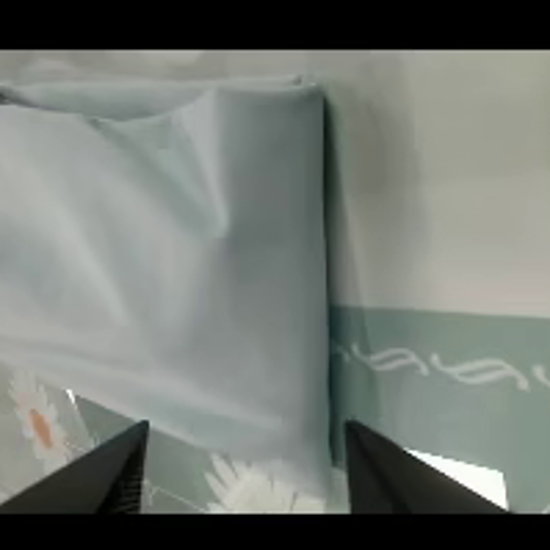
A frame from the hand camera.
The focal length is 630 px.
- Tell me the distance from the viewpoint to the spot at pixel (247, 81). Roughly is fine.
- 242 mm
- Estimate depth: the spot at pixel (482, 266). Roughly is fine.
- 190 mm
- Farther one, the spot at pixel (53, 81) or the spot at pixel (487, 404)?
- the spot at pixel (53, 81)
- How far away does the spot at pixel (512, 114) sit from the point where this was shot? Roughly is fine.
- 174 mm
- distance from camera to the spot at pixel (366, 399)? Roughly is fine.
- 240 mm
